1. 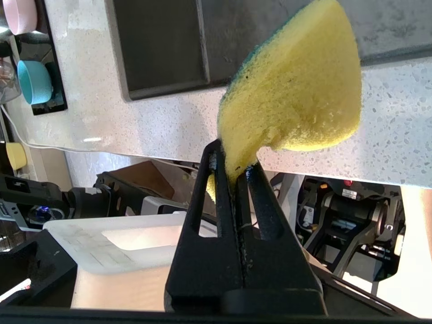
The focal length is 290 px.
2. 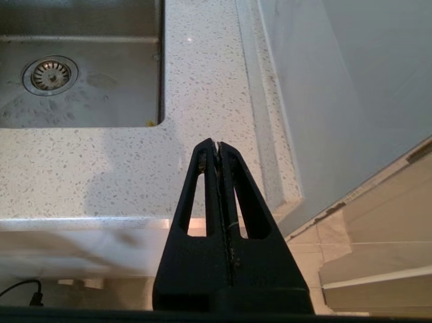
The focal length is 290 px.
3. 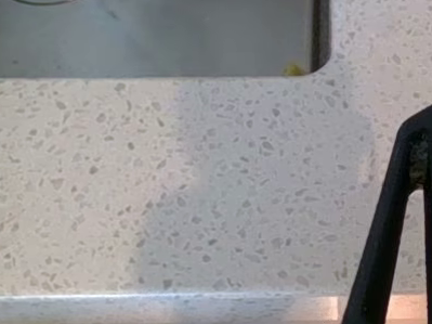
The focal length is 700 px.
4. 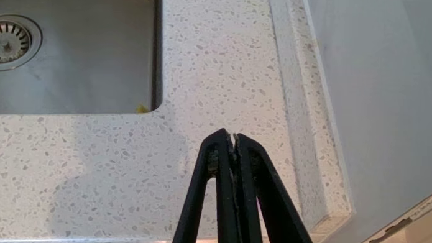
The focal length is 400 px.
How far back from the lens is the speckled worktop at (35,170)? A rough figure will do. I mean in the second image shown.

The camera sees the speckled worktop at (35,170) at a depth of 28cm.

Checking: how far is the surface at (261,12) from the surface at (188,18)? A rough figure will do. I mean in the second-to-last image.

As the crow flies, the surface at (261,12) to the surface at (188,18) is 6cm.

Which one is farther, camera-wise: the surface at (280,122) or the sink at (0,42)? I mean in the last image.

When the surface at (280,122) and the sink at (0,42) are compared by camera distance, the farther is the sink at (0,42).

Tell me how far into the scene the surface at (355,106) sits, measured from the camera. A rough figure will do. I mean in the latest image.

The estimated depth of the surface at (355,106) from the camera is 23cm.

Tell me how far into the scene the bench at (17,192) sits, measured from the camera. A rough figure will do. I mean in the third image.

The distance from the camera to the bench at (17,192) comes out to 33cm.

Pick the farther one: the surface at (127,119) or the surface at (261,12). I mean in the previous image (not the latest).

Out of the surface at (127,119) and the surface at (261,12), the one further from the camera is the surface at (261,12).

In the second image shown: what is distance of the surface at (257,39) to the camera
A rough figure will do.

The surface at (257,39) is at a depth of 30cm.

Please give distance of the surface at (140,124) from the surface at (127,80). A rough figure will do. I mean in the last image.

The surface at (127,80) lies at a distance from the surface at (140,124) of about 28cm.

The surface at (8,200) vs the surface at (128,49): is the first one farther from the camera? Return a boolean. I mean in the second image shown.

false

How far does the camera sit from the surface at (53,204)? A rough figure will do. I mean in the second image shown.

The surface at (53,204) sits 27cm from the camera.

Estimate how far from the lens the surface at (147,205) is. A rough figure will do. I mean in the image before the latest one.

The picture puts the surface at (147,205) at a depth of 31cm.

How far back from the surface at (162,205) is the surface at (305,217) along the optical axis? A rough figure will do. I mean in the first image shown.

Measured from the camera, the surface at (305,217) sits behind the surface at (162,205) by 57cm.

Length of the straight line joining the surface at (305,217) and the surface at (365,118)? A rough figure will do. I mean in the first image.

A string stretched from the surface at (305,217) to the surface at (365,118) would measure 94cm.

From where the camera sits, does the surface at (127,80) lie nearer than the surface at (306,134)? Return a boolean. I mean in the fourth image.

false

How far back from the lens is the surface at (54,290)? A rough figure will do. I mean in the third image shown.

The distance from the camera to the surface at (54,290) comes out to 30cm.

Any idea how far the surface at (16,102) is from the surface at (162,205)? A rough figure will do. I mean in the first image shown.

The surface at (16,102) and the surface at (162,205) are 95cm apart.

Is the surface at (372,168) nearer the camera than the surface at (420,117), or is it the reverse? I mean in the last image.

Comparing the surface at (372,168) with the surface at (420,117), the nearer to the camera is the surface at (420,117).

